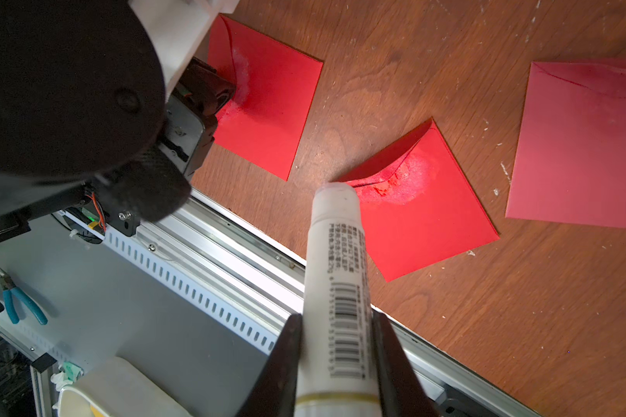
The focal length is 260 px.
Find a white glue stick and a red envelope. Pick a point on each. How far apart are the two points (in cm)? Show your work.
White glue stick: pixel (336, 380), depth ≈ 6.9 cm
Red envelope: pixel (622, 125), depth ≈ 17.1 cm
Gap across the image ≈ 20.4 cm
Depth gap = 17.1 − 6.9 = 10.2 cm
Distance = √(gap across the image² + depth gap²) = √(20.4² + 10.2²) = 22.8 cm
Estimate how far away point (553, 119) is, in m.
0.180
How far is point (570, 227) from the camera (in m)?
0.197
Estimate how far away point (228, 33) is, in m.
0.228
